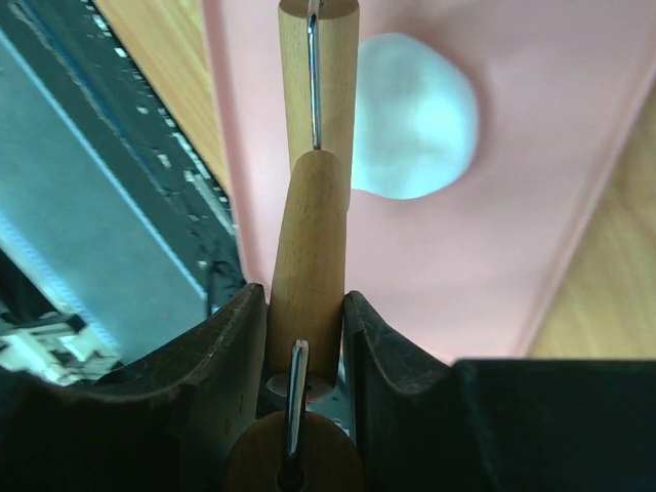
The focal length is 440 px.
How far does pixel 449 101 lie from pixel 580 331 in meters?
0.161

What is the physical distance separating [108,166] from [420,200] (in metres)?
0.302

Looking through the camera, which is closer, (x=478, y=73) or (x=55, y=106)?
(x=478, y=73)

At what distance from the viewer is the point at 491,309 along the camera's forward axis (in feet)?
0.936

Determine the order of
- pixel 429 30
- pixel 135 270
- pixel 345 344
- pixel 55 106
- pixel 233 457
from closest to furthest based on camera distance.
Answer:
1. pixel 233 457
2. pixel 345 344
3. pixel 429 30
4. pixel 55 106
5. pixel 135 270

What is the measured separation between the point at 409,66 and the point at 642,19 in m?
0.091

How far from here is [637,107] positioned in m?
0.182

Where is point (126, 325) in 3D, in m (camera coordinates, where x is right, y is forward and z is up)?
(-0.298, 0.643, -0.117)

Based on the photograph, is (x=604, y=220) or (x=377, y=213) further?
(x=377, y=213)

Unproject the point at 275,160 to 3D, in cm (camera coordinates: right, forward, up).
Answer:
(-3.6, 30.0, 5.8)

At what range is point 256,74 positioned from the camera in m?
0.265

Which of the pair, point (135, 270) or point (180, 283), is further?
point (135, 270)

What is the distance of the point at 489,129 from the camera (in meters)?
0.218

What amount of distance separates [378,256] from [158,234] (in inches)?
9.55

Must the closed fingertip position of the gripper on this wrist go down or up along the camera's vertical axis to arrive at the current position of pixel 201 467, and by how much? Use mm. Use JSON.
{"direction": "down", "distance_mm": 23}

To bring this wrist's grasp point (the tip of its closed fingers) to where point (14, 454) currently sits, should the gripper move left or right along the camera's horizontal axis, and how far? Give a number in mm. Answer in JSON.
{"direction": "left", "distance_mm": 18}

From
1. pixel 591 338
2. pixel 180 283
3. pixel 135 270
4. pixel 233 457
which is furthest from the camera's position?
pixel 135 270

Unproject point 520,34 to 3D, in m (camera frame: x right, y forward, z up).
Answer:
(0.082, 0.187, 0.090)

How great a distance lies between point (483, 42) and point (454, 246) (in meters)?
0.118

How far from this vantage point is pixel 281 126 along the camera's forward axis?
28.0cm

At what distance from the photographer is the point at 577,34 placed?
0.177 meters

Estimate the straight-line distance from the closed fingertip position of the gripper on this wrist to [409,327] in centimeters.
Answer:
20.3

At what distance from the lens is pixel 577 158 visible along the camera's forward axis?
206mm

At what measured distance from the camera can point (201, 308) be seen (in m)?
0.484

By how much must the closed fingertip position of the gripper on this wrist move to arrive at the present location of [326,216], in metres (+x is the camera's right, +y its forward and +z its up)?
(0.008, -0.002, 0.027)

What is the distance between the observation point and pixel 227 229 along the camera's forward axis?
0.378 m

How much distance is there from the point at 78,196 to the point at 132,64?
21.6cm
